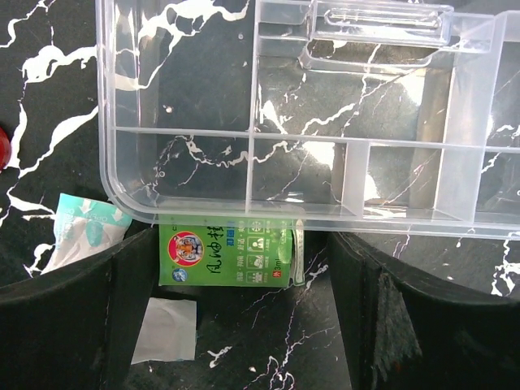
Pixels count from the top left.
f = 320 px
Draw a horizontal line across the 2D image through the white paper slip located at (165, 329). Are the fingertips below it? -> no
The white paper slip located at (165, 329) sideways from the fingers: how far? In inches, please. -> 1.4 to the left
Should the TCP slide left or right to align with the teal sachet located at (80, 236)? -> left
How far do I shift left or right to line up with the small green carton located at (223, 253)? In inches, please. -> 0.3 to the left
